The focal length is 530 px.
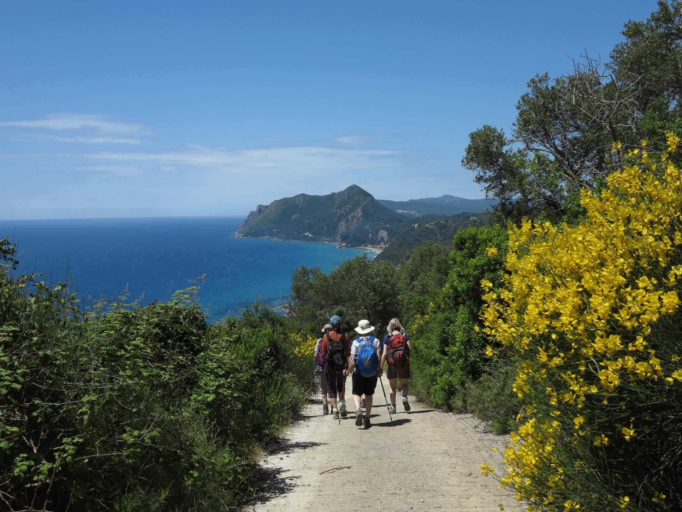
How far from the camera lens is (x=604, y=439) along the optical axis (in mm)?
3226

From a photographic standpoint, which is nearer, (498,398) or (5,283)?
(5,283)

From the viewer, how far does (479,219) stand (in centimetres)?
2186

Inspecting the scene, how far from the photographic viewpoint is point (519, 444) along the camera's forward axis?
442cm

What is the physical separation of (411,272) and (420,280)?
1016 cm

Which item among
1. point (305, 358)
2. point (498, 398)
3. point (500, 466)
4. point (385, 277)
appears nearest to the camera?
point (500, 466)

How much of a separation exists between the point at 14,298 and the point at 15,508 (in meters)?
1.44

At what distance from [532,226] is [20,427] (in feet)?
17.1

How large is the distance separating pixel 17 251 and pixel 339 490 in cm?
405

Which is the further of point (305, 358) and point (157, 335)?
point (305, 358)

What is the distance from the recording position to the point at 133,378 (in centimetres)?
448

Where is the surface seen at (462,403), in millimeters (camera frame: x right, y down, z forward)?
(2136, 2601, 9317)

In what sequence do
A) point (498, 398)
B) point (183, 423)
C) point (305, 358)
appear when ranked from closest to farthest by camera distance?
point (183, 423), point (498, 398), point (305, 358)

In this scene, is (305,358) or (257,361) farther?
(305,358)

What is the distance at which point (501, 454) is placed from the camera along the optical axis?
629cm

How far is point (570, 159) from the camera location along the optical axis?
15.3m

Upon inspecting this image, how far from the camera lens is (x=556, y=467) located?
149 inches

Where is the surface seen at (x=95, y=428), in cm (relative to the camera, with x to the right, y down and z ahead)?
(-173, 121, 363)

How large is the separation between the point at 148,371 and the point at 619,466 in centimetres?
373

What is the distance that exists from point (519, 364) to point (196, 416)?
3282mm

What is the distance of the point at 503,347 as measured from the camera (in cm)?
521

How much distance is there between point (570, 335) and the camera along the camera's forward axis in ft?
10.5

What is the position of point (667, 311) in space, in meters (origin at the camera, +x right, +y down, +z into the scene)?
(1.62, 0.28, 2.67)
